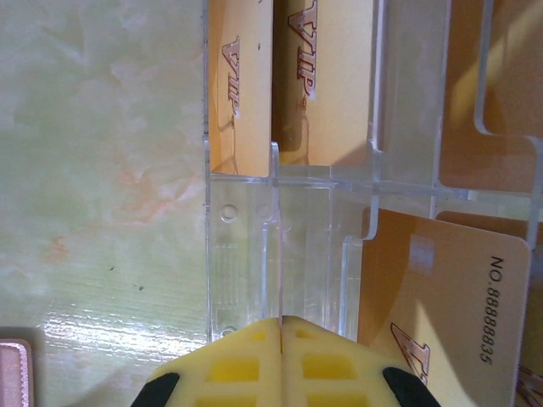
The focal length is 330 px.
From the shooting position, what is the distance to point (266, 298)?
0.166 meters

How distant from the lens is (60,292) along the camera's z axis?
0.528ft

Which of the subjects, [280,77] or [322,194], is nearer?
[280,77]

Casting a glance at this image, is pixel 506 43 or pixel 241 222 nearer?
pixel 506 43

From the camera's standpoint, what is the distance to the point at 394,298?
103 mm

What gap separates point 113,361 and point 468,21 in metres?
0.201

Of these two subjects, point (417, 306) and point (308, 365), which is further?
point (417, 306)

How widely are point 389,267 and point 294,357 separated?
0.050 metres

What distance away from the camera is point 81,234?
15.8 cm

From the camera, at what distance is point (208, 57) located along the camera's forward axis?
144 millimetres

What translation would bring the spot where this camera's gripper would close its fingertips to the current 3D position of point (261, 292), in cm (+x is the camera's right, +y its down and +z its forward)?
(-0.8, 0.8, 7.2)

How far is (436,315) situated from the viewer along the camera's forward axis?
0.088 meters

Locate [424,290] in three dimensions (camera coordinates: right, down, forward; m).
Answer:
(0.042, 0.024, 0.091)

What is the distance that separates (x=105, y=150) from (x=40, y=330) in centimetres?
9.6

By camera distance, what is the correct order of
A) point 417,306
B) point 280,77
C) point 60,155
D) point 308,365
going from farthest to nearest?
point 60,155
point 280,77
point 417,306
point 308,365

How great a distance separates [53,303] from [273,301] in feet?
0.357

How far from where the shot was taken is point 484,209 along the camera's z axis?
81 millimetres

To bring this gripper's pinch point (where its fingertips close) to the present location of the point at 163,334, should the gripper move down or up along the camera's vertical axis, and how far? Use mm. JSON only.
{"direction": "down", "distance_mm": 30}

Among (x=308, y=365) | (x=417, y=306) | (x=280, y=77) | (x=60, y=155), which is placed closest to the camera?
(x=308, y=365)

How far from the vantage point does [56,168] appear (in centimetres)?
15.3

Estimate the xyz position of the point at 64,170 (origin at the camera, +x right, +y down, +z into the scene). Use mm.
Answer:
(-98, -16, 153)

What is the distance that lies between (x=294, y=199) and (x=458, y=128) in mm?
84

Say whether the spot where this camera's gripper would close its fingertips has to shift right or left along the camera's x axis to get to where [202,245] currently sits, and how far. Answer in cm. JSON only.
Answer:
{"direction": "left", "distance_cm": 3.7}

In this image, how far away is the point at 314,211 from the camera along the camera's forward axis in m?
0.160

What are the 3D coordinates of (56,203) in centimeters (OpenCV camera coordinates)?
(-10.3, 0.0, 15.5)

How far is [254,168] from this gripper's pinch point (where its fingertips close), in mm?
55

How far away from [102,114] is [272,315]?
12.6 centimetres
